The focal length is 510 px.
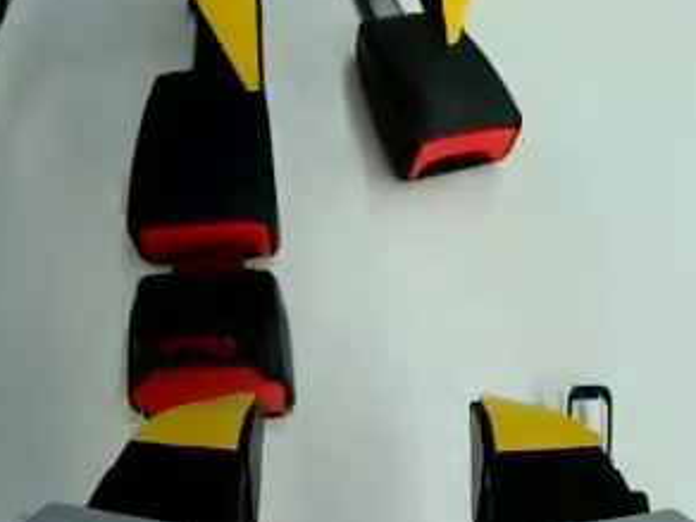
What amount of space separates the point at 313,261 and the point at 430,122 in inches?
2.65

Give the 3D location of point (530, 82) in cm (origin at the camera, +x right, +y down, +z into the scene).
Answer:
(9.4, -8.8, 23.5)

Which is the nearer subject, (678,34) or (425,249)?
(425,249)

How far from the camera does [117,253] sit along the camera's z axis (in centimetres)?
18.2

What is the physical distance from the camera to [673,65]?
26.1 cm

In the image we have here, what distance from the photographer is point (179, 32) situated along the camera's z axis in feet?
0.719

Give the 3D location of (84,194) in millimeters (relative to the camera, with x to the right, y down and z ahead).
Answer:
(-108, -23, 187)

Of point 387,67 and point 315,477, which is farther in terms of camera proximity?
point 387,67

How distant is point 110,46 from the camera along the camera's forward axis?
0.212m

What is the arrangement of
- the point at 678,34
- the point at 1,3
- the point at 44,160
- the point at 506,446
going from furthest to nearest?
the point at 678,34 > the point at 1,3 > the point at 44,160 > the point at 506,446

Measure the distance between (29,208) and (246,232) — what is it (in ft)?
0.335

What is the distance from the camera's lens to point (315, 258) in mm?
192

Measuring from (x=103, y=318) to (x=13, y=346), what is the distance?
4.1 centimetres

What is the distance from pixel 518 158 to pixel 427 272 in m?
0.072

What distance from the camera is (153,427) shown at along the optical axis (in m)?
0.093

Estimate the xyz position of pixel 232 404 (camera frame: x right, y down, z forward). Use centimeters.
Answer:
(-2.5, 3.2, 10.8)

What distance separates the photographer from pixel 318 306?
0.186 m

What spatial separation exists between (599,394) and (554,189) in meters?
0.094

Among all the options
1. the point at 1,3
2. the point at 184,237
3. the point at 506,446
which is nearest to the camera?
the point at 506,446

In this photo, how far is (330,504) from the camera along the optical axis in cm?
16.4

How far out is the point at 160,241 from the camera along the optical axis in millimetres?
159

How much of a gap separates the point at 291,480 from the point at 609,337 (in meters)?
0.138
